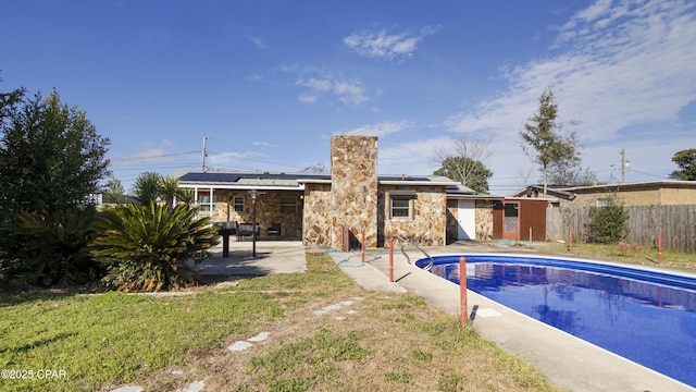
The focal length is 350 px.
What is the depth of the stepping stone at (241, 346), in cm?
406.4
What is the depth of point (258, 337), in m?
4.328
